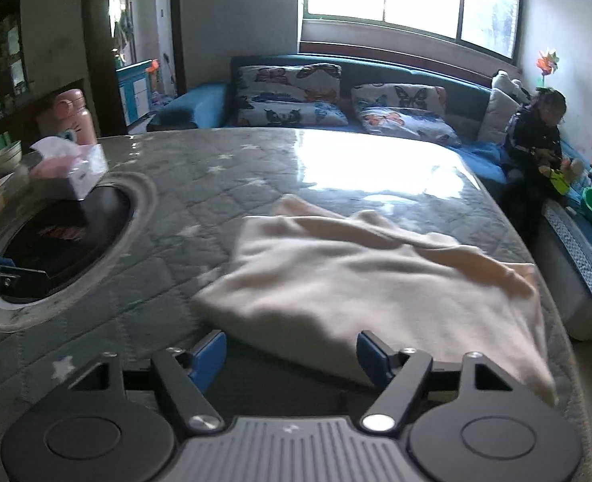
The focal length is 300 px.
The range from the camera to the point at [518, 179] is 1154mm.
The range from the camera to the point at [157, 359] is 80mm.
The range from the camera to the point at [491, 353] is 161mm.
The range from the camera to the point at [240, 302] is 190mm.
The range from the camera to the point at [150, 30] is 2969mm.
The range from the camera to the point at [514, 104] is 1438mm.
